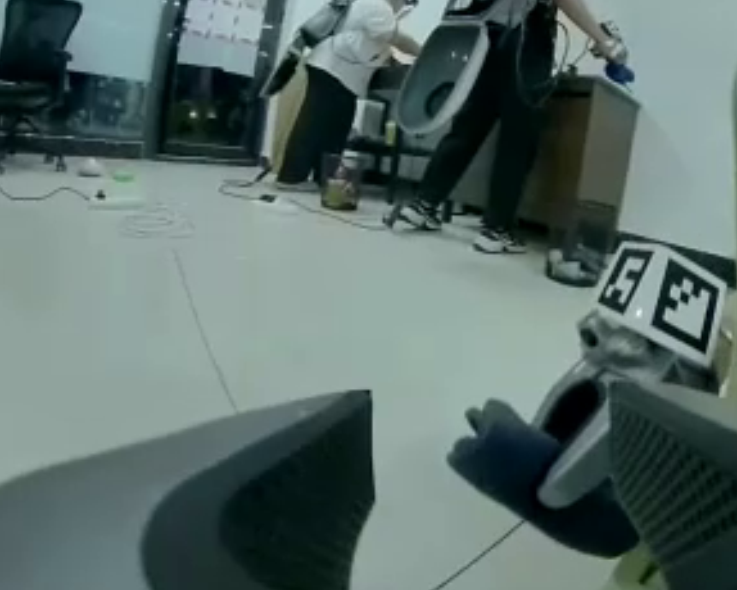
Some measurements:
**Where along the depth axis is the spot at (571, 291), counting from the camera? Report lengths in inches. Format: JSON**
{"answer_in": 42.5}

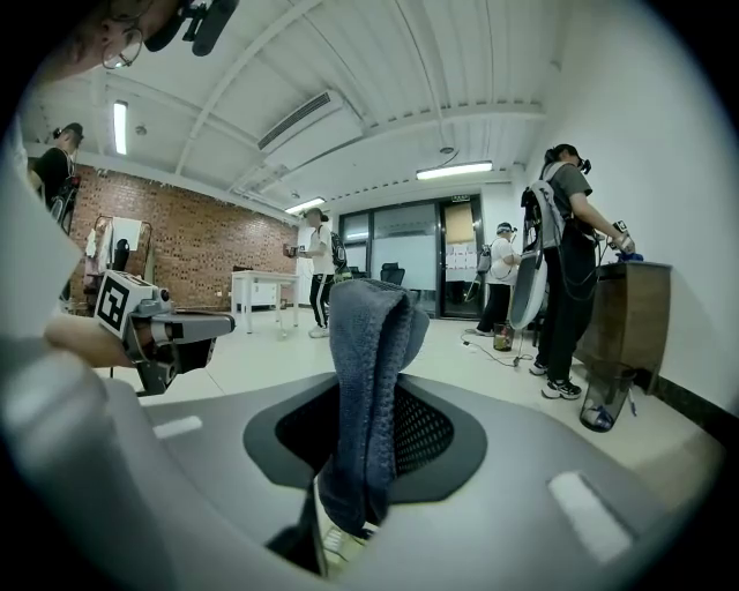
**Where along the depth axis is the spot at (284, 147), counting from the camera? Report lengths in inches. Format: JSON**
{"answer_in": 78.8}

